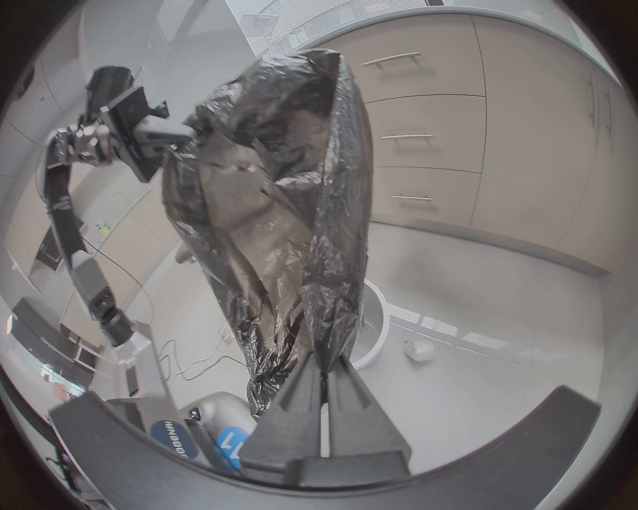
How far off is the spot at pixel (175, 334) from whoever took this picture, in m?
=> From the look of it, the spot at pixel (175, 334) is 0.840 meters from the camera.
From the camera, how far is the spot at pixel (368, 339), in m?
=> The distance from the camera to the spot at pixel (368, 339) is 0.514 meters.
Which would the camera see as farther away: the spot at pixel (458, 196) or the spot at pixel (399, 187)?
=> Between the spot at pixel (458, 196) and the spot at pixel (399, 187), the more distant from the lens is the spot at pixel (399, 187).
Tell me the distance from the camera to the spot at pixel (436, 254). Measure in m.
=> The scene depth at the spot at pixel (436, 254) is 0.624 meters.
